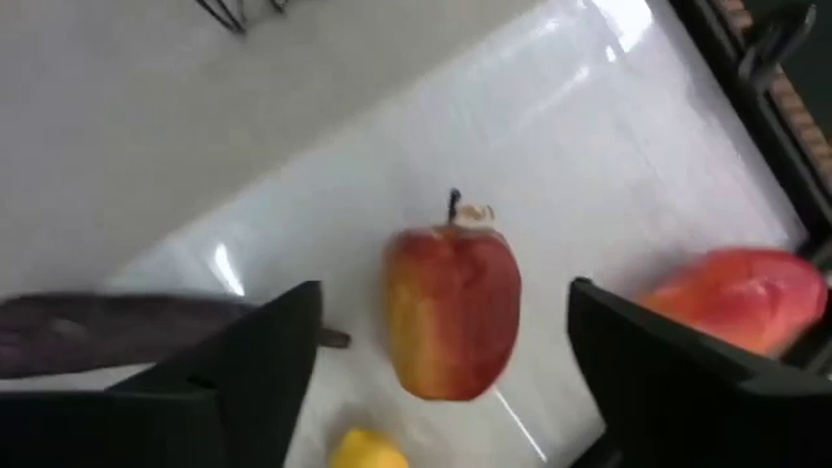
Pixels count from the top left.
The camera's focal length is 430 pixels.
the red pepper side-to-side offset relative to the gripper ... Right 0.164 metres
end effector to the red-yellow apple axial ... 0.060 metres
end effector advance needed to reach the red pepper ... 0.106 metres
